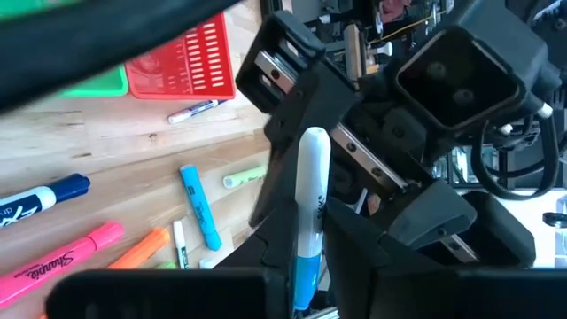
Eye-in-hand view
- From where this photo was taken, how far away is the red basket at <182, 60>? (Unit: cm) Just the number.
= 36.0
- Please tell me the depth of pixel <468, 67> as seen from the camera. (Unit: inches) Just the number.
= 5.3
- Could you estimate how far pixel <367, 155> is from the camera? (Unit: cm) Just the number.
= 15.9
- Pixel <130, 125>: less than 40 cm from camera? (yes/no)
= yes
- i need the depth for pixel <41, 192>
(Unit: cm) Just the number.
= 20.4
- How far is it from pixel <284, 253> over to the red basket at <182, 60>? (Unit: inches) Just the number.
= 14.0
